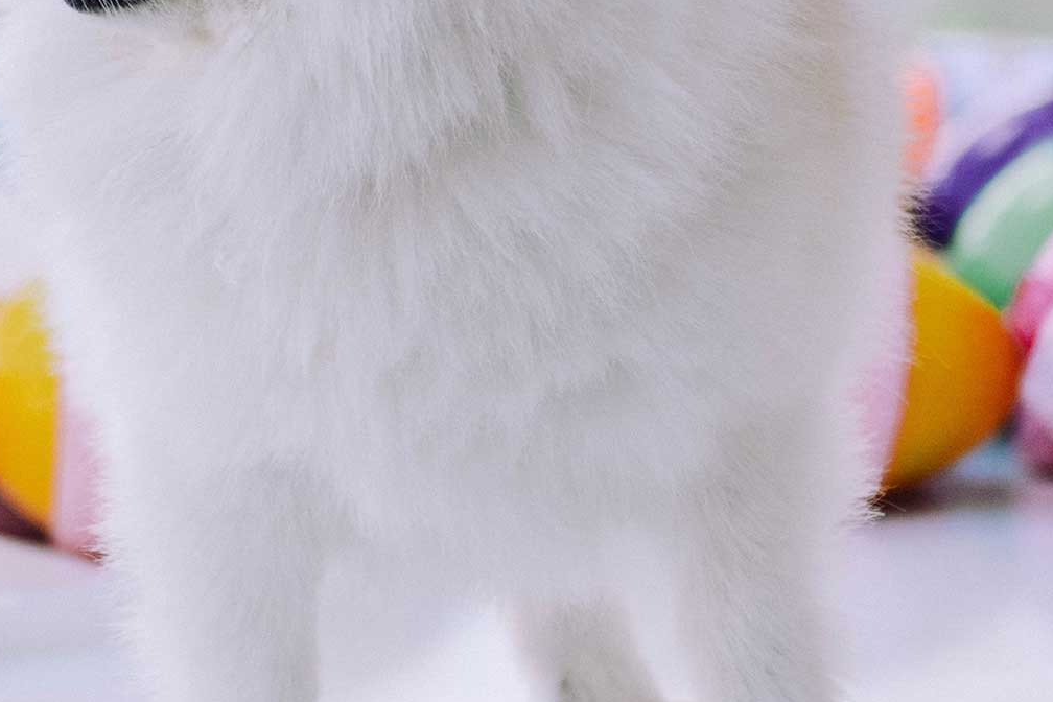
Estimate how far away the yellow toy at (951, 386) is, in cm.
256.6
